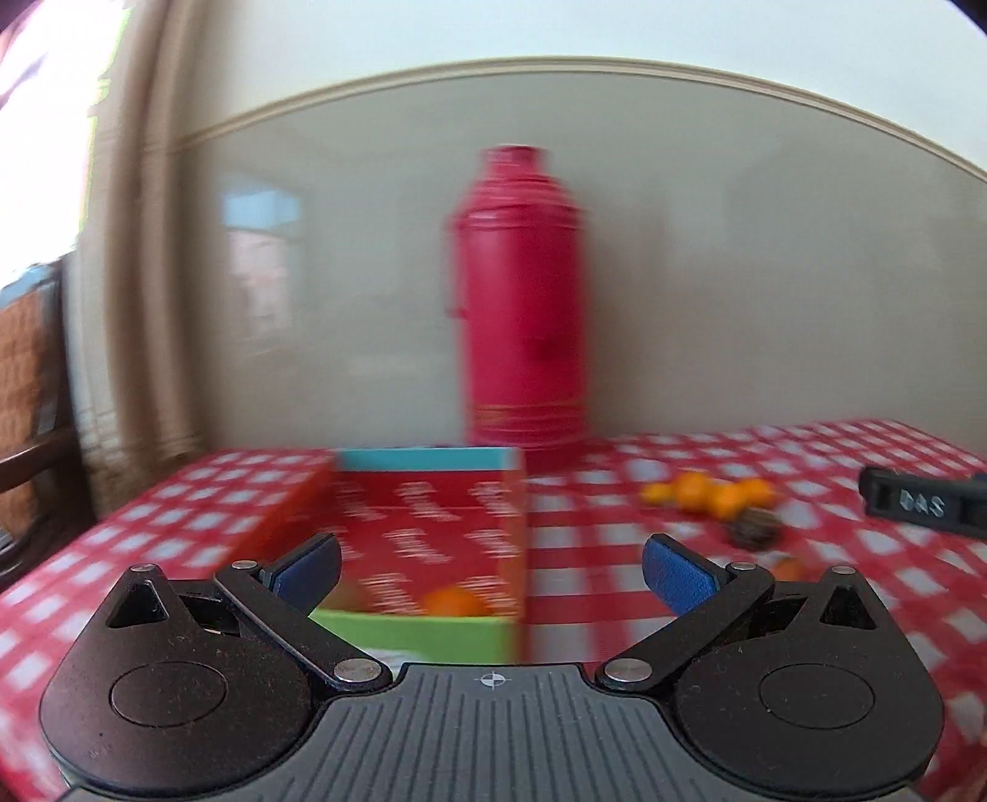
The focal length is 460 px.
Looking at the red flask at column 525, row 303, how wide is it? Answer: 140 mm
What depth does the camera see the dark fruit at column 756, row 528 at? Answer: 294 mm
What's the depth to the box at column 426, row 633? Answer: 178 mm
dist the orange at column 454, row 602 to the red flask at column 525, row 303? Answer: 301 mm
